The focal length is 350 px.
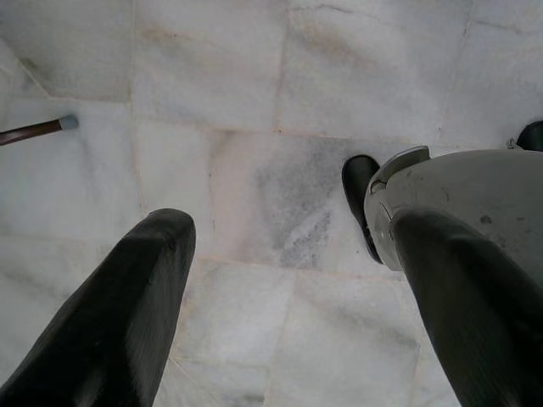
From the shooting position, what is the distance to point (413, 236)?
92mm

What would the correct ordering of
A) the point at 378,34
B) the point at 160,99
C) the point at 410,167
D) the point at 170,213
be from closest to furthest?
the point at 170,213 < the point at 410,167 < the point at 378,34 < the point at 160,99

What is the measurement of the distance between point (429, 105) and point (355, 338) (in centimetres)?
43.6

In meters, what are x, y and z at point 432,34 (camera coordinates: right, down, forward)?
(0.243, -0.270, 0.534)

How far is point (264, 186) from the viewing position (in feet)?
2.011

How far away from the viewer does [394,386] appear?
0.660m

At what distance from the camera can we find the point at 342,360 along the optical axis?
663 mm

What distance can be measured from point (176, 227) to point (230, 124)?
0.535m

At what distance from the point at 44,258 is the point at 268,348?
0.496m

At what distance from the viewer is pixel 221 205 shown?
2.065 ft

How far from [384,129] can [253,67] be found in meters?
0.243

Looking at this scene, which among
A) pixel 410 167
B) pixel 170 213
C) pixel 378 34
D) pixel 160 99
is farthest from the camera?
pixel 160 99

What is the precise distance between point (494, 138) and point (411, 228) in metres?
0.569

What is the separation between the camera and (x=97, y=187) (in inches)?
25.73

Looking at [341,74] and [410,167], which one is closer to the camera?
[410,167]

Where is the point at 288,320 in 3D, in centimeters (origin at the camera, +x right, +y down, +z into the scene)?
(2.3, 22.0, 65.9)

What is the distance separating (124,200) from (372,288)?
0.491 m

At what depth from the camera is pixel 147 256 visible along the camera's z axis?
70 millimetres

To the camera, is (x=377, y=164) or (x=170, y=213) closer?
(x=170, y=213)

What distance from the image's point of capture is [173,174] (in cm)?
62.8

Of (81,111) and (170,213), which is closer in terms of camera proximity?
(170,213)

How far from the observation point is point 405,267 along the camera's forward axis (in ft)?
0.324

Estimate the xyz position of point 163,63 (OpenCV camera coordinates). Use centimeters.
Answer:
(-19.7, -24.8, 59.2)
